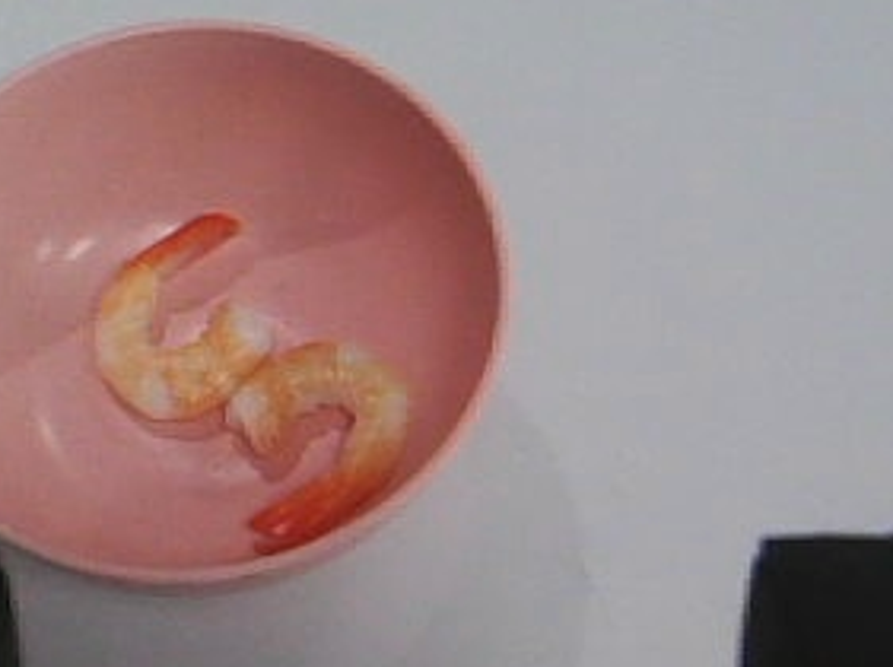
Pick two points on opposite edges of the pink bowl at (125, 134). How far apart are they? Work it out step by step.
Physical span ~ 12.7 cm
Edge pixels: (187, 23), (187, 582)
Span in the image = 582 - 23 = 559 px
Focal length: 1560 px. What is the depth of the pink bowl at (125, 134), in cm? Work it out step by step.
Depth = focal length * physical span / span in the image = 1560 * 12.7 / 559 = 35.4 cm
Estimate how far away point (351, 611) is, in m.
0.356
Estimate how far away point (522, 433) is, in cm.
37.9
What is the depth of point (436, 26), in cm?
44.2
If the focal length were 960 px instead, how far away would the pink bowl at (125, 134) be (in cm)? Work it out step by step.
Depth = focal length * physical span / span in the image = 960 * 12.7 / 559 = 21.8 cm
